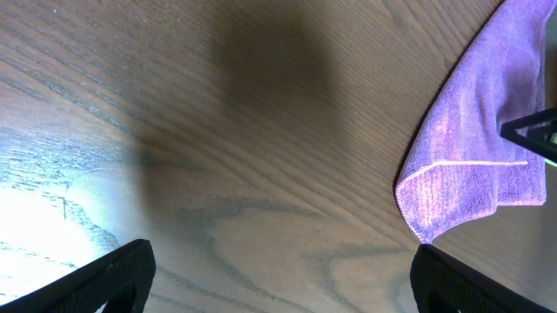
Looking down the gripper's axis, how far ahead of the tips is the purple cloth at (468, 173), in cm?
19.4 cm
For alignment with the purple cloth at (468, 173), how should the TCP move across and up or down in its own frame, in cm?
right 20.3 cm / down 7.8 cm
